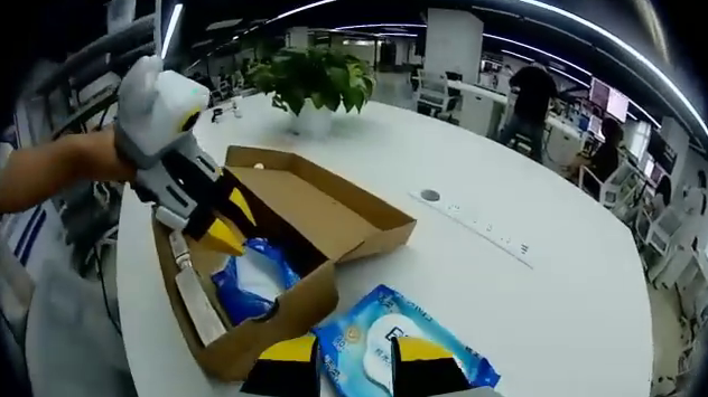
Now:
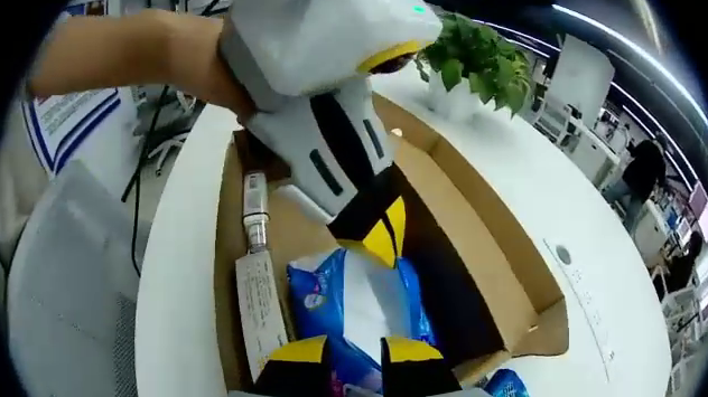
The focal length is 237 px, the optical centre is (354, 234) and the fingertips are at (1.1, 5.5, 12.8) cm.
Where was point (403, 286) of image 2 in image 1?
[266, 255]
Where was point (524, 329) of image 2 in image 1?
[355, 244]
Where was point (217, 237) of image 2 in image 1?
[164, 275]
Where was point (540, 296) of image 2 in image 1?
[387, 223]
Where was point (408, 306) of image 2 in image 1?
[278, 267]
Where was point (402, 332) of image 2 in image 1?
[277, 281]
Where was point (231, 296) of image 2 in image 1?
[180, 304]
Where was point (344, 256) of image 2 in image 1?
[235, 259]
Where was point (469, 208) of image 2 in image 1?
[322, 194]
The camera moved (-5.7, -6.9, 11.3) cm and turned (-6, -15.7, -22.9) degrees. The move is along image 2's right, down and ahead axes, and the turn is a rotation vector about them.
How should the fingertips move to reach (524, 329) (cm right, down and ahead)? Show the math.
Same point in image 1: (355, 244)
Lens distortion: too large to triangulate
Depth by eye ≈ 14.6 cm
Right of the camera ≈ 14.0 cm
Down from the camera ≈ 7.9 cm
Offset = (right, down, depth) − fingertips = (14.0, 7.9, 14.6) − (1.1, 5.5, 12.8) = (12.9, 2.4, 1.8) cm
Would the fingertips close on that exact spot? no
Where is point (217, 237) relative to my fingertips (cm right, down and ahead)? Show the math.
Same point in image 1: (164, 275)
Lens distortion: too large to triangulate
Depth by eye ≈ 14.1 cm
Right of the camera ≈ -9.3 cm
Down from the camera ≈ 0.2 cm
Offset = (right, down, depth) − fingertips = (-9.3, 0.2, 14.1) − (1.1, 5.5, 12.8) = (-10.4, -5.3, 1.3) cm
Would the fingertips close on that exact spot? no
